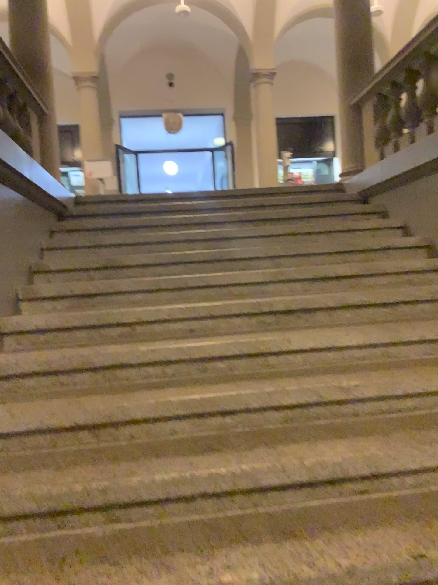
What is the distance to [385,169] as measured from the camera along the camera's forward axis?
355 centimetres

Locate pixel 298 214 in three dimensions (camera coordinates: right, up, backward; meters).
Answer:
(0.64, 0.56, -3.84)

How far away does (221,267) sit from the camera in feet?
10.1

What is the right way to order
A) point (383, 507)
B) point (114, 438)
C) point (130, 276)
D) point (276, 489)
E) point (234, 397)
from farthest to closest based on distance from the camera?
point (130, 276), point (234, 397), point (114, 438), point (276, 489), point (383, 507)

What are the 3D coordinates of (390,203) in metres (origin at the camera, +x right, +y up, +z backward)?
(1.30, 0.62, -3.66)

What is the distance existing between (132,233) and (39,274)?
34.6 inches

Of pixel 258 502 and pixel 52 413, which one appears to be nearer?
pixel 258 502

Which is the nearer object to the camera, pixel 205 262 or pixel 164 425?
pixel 164 425

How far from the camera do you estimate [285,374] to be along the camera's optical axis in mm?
2088

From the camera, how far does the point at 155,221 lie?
3836mm

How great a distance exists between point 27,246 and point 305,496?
227cm

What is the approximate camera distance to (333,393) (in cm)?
197

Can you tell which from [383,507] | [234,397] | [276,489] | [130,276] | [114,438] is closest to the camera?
[383,507]

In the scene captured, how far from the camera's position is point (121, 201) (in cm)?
436

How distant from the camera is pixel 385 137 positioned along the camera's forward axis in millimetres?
4344

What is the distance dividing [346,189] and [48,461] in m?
3.40

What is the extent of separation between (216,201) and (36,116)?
1907mm

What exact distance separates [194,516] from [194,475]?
119 mm

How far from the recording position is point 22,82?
3.91 meters

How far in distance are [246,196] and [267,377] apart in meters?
2.52

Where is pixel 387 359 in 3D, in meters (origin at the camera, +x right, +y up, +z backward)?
(0.76, -0.33, -2.18)

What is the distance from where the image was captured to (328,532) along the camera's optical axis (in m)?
1.39

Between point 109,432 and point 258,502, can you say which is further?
point 109,432
